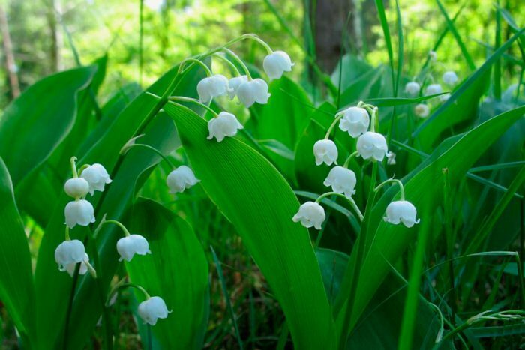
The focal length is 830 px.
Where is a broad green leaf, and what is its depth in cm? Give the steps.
Position in the image: (419, 197)
Edge pixels: (340, 314), (521, 107)
Size in pixels = √((521 - 340)² + (314 - 107)²) = 275 px
True size ≈ 7.3 cm
Distance = focal length × true size / size in pixels = 830 × 7.3 / 275 = 22.0 cm
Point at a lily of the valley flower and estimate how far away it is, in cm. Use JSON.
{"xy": [223, 126], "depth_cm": 21.7}
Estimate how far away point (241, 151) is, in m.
0.220
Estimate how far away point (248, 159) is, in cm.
21.9
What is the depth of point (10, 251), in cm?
24.3
